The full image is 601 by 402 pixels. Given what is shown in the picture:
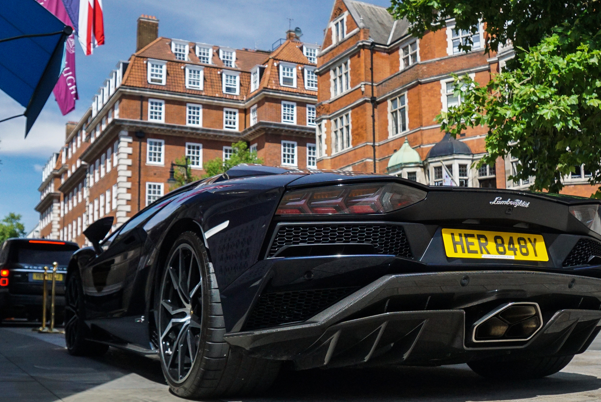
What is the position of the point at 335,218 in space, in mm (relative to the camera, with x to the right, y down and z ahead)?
(163, 81, 3298)

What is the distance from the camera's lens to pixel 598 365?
5981 mm

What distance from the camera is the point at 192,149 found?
187 ft

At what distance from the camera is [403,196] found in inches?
132

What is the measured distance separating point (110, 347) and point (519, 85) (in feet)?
24.6

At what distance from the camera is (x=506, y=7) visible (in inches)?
515

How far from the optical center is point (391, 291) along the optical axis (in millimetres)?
3167

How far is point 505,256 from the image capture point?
355 centimetres

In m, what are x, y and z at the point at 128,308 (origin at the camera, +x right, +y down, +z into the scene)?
(-1.15, 0.72, 4.80)

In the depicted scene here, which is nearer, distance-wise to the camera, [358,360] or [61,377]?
[358,360]

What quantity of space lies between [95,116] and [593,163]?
61012 millimetres

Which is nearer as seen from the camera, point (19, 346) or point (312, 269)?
point (312, 269)

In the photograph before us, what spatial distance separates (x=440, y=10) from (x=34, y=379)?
1151 centimetres

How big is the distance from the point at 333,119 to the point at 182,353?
36626 millimetres

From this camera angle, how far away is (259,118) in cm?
5659

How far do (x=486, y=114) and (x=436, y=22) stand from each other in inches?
122

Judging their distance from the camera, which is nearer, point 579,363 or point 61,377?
point 61,377

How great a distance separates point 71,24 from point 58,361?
7.73 metres

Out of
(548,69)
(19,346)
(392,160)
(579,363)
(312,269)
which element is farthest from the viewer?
(392,160)

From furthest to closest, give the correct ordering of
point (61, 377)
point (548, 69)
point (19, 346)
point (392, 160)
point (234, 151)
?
point (234, 151)
point (392, 160)
point (548, 69)
point (19, 346)
point (61, 377)

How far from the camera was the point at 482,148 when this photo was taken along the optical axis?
101ft

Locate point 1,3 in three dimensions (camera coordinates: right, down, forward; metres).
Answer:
(-3.60, -2.37, 8.84)

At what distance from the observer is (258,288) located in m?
3.27
